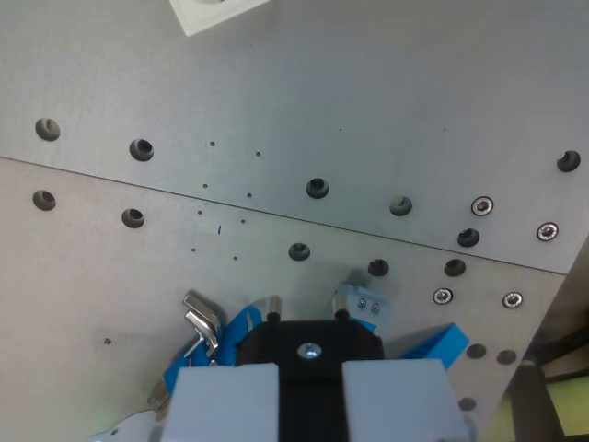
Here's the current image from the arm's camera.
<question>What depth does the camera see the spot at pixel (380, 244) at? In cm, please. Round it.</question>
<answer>Approximately 47 centimetres</answer>
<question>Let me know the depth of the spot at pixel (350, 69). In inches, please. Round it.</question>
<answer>Approximately 16 inches</answer>
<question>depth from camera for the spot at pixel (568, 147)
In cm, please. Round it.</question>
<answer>Approximately 43 centimetres</answer>
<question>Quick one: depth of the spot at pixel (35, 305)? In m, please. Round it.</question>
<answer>Approximately 0.50 metres</answer>
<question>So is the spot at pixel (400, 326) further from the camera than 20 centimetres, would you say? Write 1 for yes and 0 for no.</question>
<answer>1</answer>
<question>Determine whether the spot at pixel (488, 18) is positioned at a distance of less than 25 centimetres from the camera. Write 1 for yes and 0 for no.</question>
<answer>0</answer>
